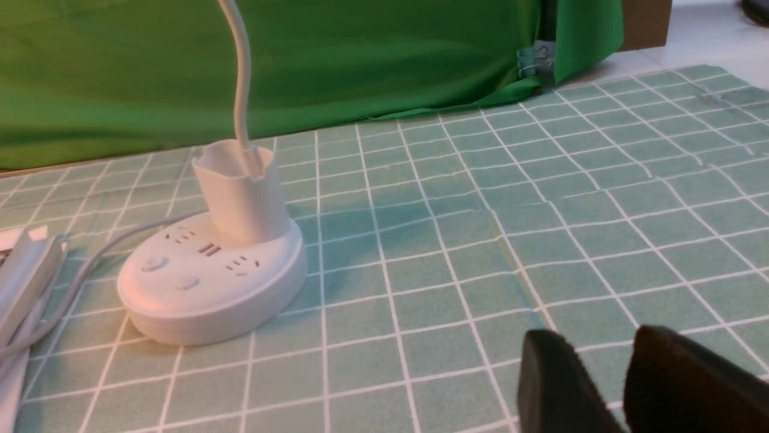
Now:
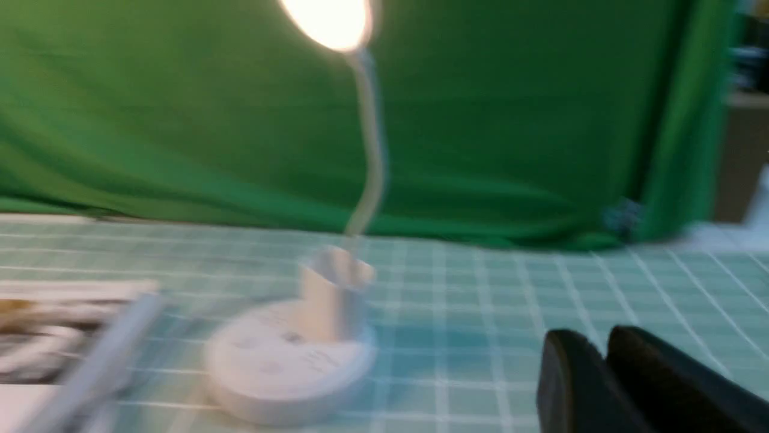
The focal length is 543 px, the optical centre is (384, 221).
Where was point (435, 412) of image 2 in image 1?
[385, 291]
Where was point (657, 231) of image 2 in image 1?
[579, 68]
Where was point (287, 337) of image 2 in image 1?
[201, 249]
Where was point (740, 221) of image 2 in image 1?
[658, 43]
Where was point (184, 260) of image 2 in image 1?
[78, 201]
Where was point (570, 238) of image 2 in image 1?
[493, 93]
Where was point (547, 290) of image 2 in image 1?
[478, 148]
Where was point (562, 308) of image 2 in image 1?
[496, 165]
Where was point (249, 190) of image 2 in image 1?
[135, 111]
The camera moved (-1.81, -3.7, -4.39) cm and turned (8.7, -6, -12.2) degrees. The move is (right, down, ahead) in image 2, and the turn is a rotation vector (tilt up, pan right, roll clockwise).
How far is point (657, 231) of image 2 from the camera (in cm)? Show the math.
Match in image 1: (579, 68)
Lens distortion: small
Corrected for the turn = (579, 68) rotated by (-8.7, 6, 12.2) degrees = (660, 200)
Parallax in y = 200 − 231 = -31 px
Pixels from centre = 200 − 221 = -21 px
Depth = (focal length × move down − pixels from centre × move ahead) ÷ parallax = (543 × (-3.7) − (-21) × (-4.39)) ÷ (-31) = (-2009.1 − 92.19) ÷ (-31) = -2101.29 ÷ (-31) = 67.8 cm
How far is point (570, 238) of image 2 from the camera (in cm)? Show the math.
Match in image 1: (493, 93)
Lens distortion: small
Corrected for the turn = (493, 93) rotated by (-8.7, 6, 12.2) degrees = (567, 207)
Parallax in y = 207 − 238 = -31 px
Pixels from centre = 207 − 221 = -14 px
Depth = (focal length × move down − pixels from centre × move ahead) ÷ parallax = (543 × (-3.7) − (-14) × (-4.39)) ÷ (-31) = (-2009.1 − 61.46) ÷ (-31) = -2070.56 ÷ (-31) = 66.8 cm
